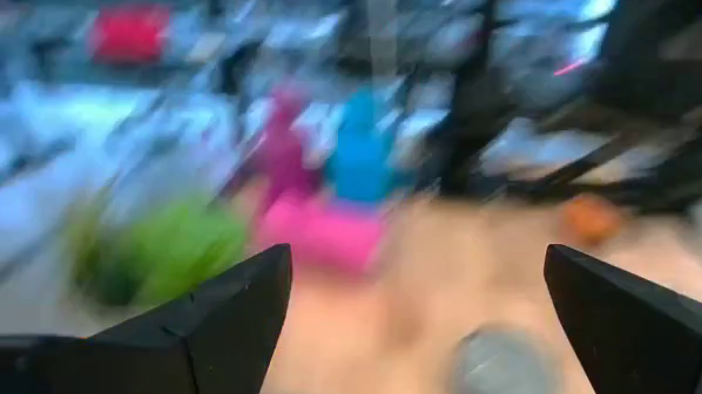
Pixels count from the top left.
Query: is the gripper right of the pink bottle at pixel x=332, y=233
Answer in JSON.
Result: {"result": true}
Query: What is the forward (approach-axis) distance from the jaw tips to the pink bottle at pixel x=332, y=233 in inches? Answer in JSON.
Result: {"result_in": 12.2}
